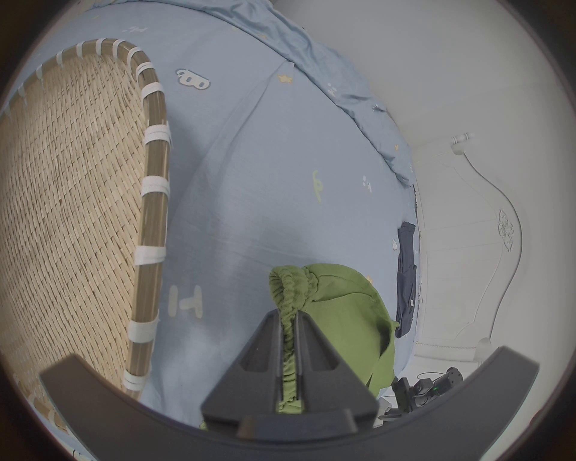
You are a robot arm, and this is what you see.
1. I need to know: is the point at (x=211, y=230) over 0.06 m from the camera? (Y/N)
Y
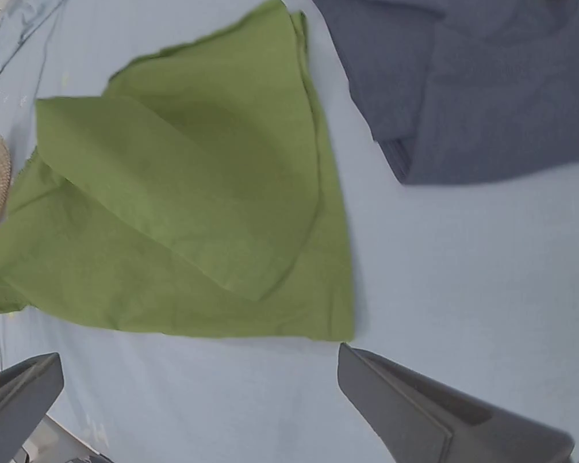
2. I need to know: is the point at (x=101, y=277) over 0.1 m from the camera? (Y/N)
Y
